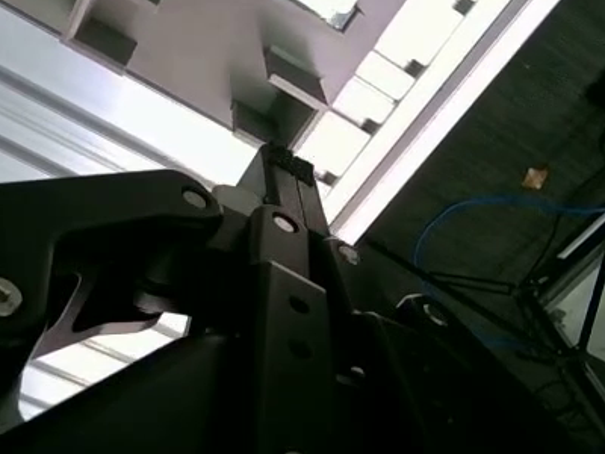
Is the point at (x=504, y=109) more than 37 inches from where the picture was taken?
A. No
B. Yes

B

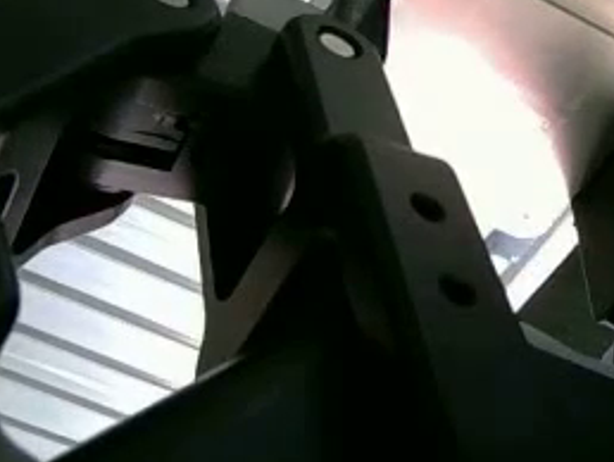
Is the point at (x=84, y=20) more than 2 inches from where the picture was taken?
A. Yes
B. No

A

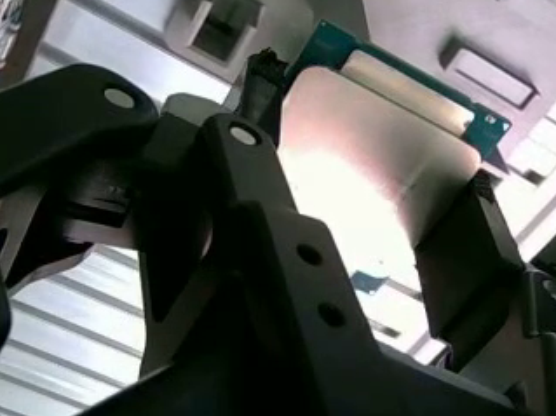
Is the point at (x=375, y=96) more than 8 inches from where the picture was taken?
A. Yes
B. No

B

